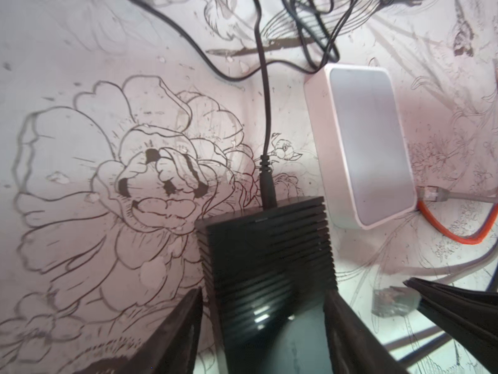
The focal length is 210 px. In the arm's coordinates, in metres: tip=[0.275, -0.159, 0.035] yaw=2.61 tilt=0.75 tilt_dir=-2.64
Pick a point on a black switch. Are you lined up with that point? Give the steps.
Black switch: at (267, 252)
Going straight down, the gripper lands at: (261, 304)
Offset right in the picture ≈ 0.000 m
Offset up in the picture ≈ 0.022 m
Picture right, in the arm's axes = (cos(yaw), sin(yaw)) = (cos(2.61), sin(2.61)) = (-0.862, 0.507)
Picture up, in the arm's axes = (-sin(yaw), cos(yaw)) = (-0.507, -0.862)
Move = offset right × picture right + offset up × picture up = 0.000 × (-0.862, 0.507) + 0.022 × (-0.507, -0.862) = (-0.011, -0.019) m
New position = tip + move = (0.275, -0.159) + (-0.011, -0.019) = (0.264, -0.178) m
Distance to move = √((-0.011)² + (-0.019)²) = 0.022 m
Lined up (within 0.02 m)? 0.022 ≥ 0.02, so no
